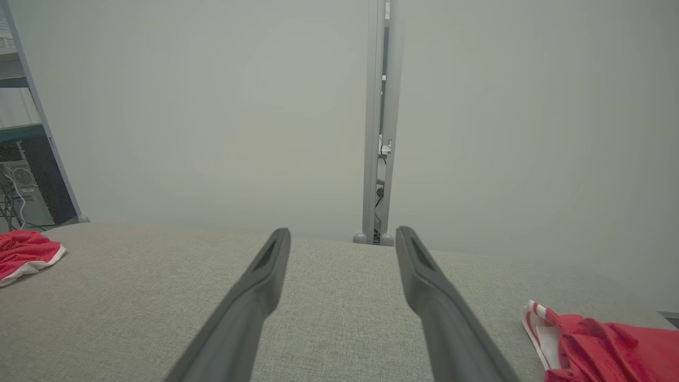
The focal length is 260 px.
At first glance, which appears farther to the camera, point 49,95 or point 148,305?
point 49,95

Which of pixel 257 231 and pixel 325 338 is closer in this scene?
pixel 325 338

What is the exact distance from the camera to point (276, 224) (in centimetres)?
75.8

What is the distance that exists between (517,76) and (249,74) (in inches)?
23.35

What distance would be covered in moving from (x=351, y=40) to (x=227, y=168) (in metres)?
0.449

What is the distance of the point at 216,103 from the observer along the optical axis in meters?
0.656

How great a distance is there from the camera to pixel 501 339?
245 millimetres

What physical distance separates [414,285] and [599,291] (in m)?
0.409

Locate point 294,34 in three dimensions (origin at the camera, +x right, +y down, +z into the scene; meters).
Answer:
(-0.101, -0.392, 0.572)

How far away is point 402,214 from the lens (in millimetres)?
698

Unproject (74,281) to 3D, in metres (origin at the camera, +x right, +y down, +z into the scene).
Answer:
(-0.337, 0.089, 0.319)

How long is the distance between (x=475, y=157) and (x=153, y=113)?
830 mm

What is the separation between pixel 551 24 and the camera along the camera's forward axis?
490mm

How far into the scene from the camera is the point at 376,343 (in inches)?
9.40

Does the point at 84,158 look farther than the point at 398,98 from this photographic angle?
Yes

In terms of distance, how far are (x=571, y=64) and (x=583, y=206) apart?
0.319 m

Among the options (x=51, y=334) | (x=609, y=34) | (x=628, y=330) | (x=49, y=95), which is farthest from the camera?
(x=49, y=95)

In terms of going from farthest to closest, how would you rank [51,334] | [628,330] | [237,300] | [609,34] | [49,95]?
1. [49,95]
2. [609,34]
3. [51,334]
4. [628,330]
5. [237,300]

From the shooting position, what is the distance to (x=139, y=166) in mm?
757

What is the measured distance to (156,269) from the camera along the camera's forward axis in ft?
1.134

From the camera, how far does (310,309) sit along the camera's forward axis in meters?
0.278

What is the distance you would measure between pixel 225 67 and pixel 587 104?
2.644 ft

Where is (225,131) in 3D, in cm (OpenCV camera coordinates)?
(-29.7, -21.0, 68.0)
